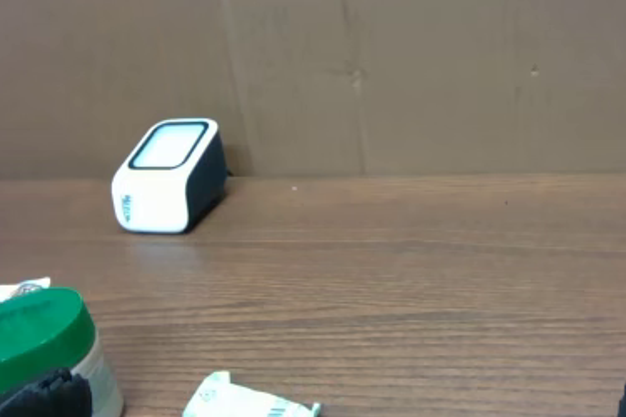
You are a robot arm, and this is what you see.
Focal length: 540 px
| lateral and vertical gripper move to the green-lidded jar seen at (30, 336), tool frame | left: 18.4 cm; down: 12.0 cm |
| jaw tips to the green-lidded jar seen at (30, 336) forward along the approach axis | 16.3 cm |
